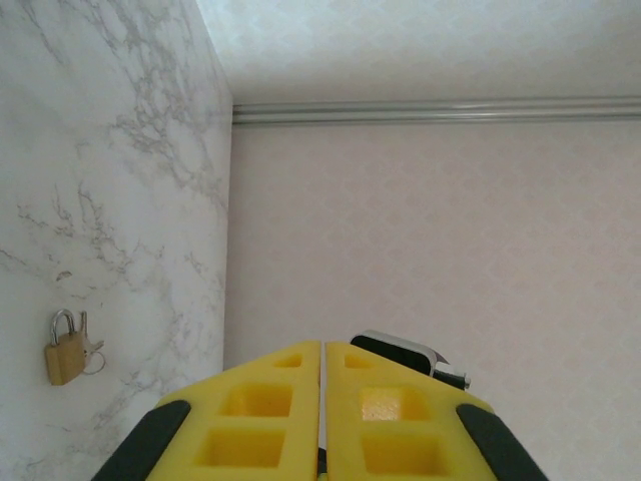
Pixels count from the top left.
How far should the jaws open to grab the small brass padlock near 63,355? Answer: 23 mm
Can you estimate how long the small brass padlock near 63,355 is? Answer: 41 mm
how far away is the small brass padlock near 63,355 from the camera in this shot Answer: 232 mm
